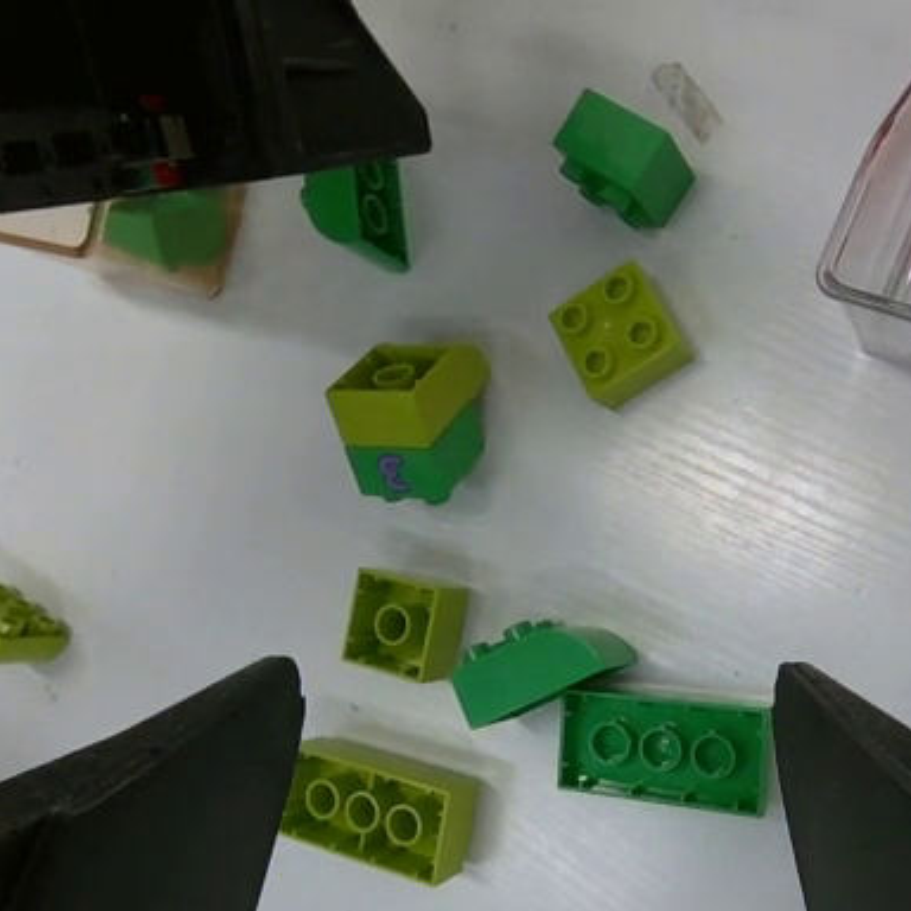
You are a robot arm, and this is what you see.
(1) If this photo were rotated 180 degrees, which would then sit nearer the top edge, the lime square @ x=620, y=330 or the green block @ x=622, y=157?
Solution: The lime square.
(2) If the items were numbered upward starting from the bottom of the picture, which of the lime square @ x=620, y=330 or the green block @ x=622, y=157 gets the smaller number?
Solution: The lime square.
